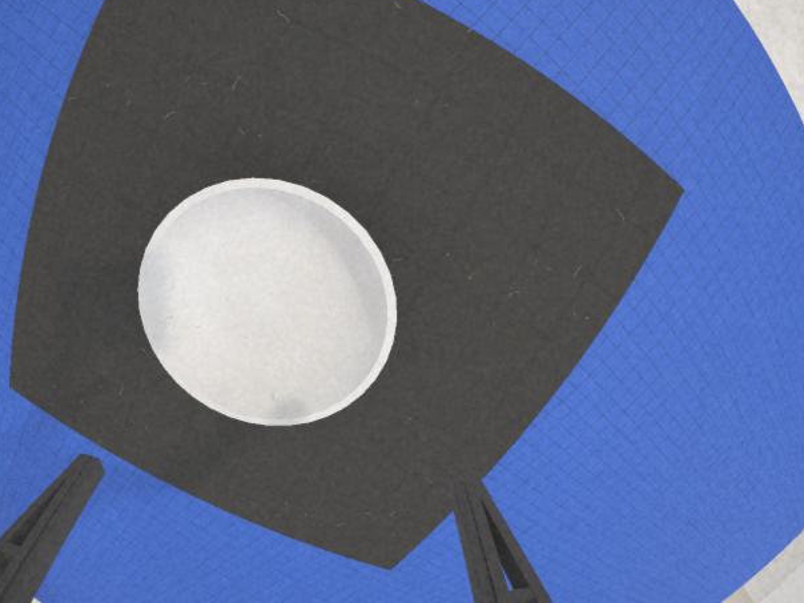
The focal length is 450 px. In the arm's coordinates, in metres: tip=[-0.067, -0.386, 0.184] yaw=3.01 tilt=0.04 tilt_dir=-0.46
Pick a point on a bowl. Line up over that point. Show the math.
Bowl: pixel (266, 301)
Spot straight below the gripper: (315, 308)
Gap right in the picture ≈ -0.019 m
Gap up in the picture ≈ 0.002 m
Picture right, in the arm's axes = (cos(yaw), sin(yaw)) = (cos(3.01), sin(3.01)) = (-0.991, 0.131)
Picture up, in the arm's axes = (-sin(yaw), cos(yaw)) = (-0.131, -0.991)
Move = gap right × picture right + gap up × picture up = -0.019 × (-0.991, 0.131) + 0.002 × (-0.131, -0.991) = (0.019, -0.004) m
Target = tip + move = (-0.067, -0.386) + (0.019, -0.004) = (-0.048, -0.390) m
Length of the move = √(0.019² + (-0.004)²) = 0.019 m
Lined up before the move (within 0.02 m)? 0.019 < 0.02, so yes
